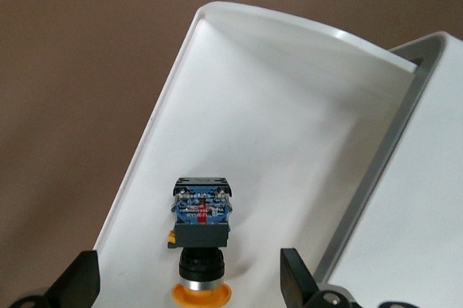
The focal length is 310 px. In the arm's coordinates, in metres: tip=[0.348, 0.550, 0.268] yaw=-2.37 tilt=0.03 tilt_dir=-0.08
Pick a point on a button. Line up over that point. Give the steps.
Button: at (201, 226)
Going straight down, the gripper lands at: (193, 233)
Gap right in the picture ≈ 0.006 m
Gap up in the picture ≈ 0.004 m
Picture right, in the arm's axes = (cos(yaw), sin(yaw)) = (cos(-2.37), sin(-2.37)) = (-0.717, -0.697)
Picture up, in the arm's axes = (-sin(yaw), cos(yaw)) = (0.697, -0.717)
Move = gap right × picture right + gap up × picture up = 0.006 × (-0.717, -0.697) + 0.004 × (0.697, -0.717) = (-0.002, -0.007) m
Goal = tip + move = (0.348, 0.550) + (-0.002, -0.007) = (0.346, 0.543) m
Length of the move = √((-0.002)² + (-0.007)²) = 0.007 m
Lined up already (within 0.02 m)? 0.007 < 0.02, so yes
